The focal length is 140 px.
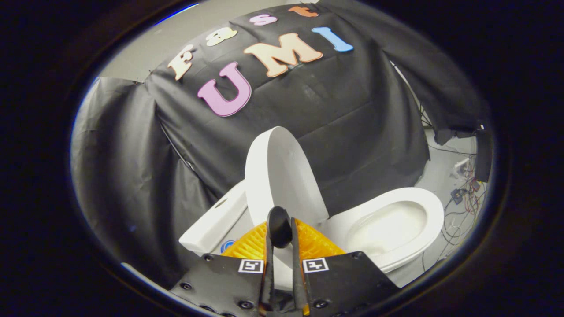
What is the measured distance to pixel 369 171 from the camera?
0.740 meters

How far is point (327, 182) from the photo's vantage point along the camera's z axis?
0.781m

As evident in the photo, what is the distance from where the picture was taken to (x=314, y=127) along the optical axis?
0.674 m

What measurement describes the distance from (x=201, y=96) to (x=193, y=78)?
0.594 feet

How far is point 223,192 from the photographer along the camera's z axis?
0.614 m

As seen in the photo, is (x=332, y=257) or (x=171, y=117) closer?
(x=332, y=257)

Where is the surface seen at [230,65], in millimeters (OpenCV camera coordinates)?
(-289, -598, 543)

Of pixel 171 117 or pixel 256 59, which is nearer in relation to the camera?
pixel 256 59

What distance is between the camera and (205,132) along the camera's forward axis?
2.288 ft

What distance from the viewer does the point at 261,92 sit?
0.615m

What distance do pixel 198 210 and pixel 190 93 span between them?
73.2 centimetres

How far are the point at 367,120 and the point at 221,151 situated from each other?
80.6 cm

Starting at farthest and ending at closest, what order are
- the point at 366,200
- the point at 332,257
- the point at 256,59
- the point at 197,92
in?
the point at 366,200, the point at 197,92, the point at 256,59, the point at 332,257

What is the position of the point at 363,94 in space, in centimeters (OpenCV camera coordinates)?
(40.5, -41.5, 58.4)

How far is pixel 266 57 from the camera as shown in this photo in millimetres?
521

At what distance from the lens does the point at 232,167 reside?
754 mm

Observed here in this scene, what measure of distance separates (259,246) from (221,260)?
0.035 meters
